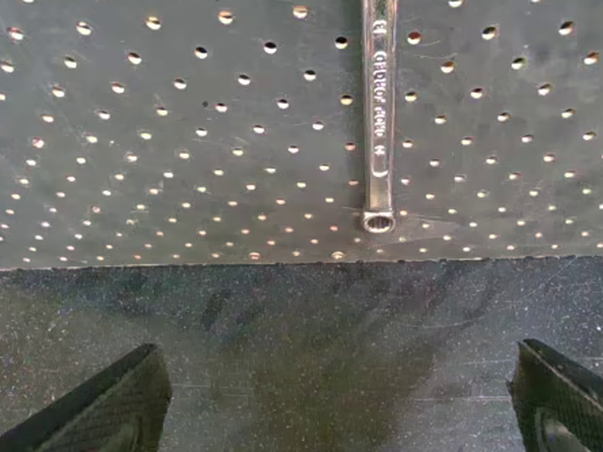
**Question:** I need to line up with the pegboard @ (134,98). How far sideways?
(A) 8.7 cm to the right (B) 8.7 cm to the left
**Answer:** B

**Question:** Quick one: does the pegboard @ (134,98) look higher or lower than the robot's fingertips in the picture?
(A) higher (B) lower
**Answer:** A

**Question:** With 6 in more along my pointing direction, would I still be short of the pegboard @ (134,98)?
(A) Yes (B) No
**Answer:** B

